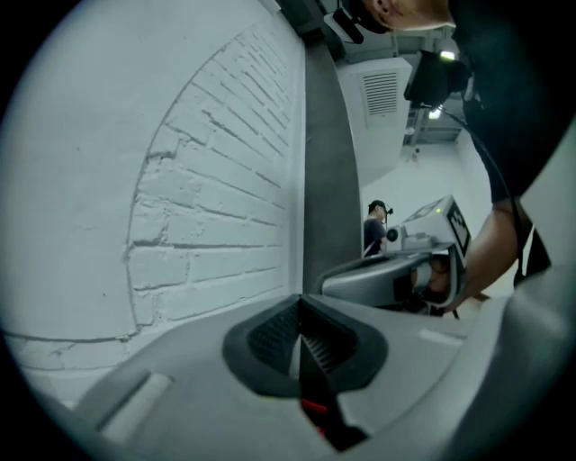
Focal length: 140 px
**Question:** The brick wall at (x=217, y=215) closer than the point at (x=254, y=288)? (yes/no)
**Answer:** yes

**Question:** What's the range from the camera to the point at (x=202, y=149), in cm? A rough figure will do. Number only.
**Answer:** 21

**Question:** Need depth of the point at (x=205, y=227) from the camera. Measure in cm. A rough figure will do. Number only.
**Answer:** 22

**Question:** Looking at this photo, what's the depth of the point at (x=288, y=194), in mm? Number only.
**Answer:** 457

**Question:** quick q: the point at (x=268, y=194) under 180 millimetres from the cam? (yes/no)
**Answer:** no

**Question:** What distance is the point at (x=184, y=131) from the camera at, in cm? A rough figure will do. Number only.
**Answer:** 17

